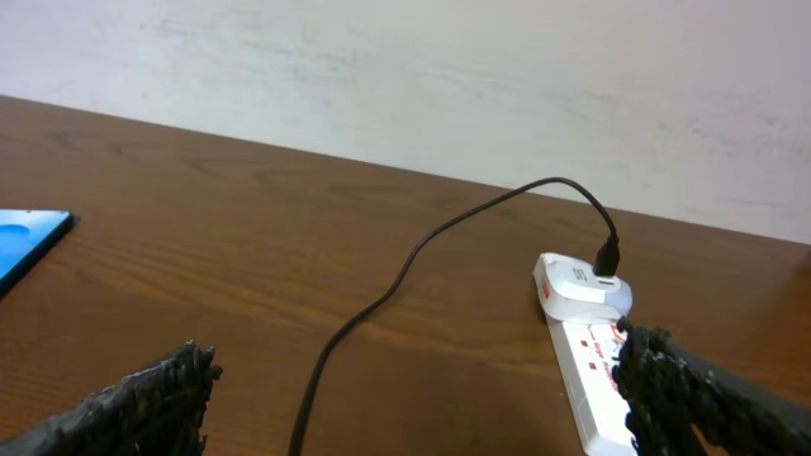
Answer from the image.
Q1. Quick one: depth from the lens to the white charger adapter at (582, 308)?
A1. about 325 millimeters

